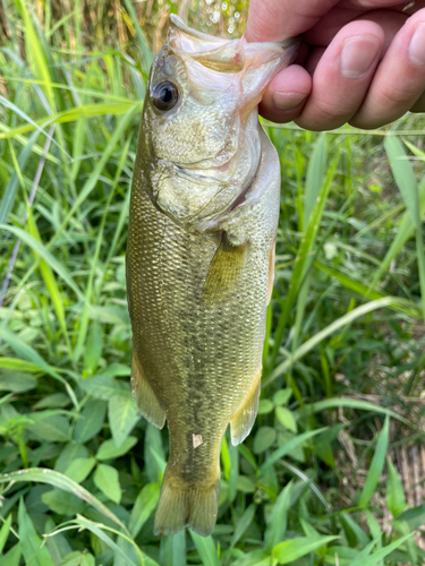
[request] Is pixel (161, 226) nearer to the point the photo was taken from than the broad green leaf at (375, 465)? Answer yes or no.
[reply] Yes.
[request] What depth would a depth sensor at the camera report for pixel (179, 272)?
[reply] 10.0 inches.
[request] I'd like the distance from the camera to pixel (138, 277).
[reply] 10.3 inches.
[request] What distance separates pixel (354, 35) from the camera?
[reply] 9.2 inches.
